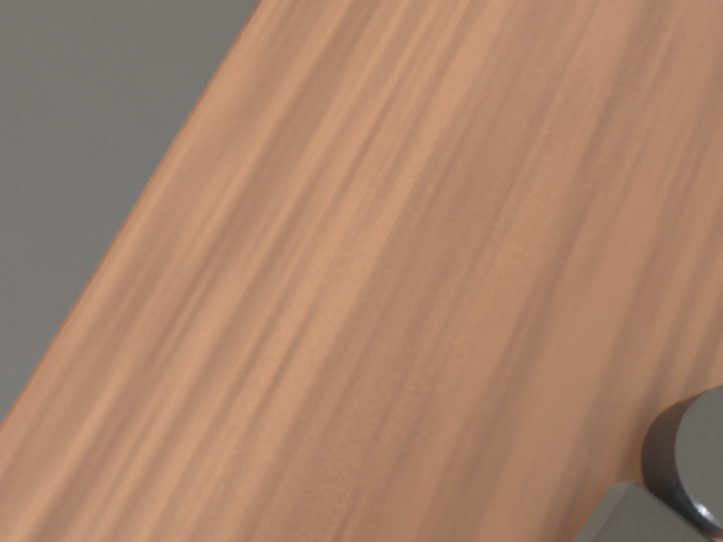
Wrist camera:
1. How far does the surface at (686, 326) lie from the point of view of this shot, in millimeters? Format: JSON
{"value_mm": 210}
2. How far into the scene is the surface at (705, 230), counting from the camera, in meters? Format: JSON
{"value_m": 0.217}
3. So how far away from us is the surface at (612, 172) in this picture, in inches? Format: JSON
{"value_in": 8.8}
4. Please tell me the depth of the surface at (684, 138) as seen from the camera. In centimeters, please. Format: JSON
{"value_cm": 22.5}
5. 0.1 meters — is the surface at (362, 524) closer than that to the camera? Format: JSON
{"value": false}
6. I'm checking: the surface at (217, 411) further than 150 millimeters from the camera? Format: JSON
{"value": true}
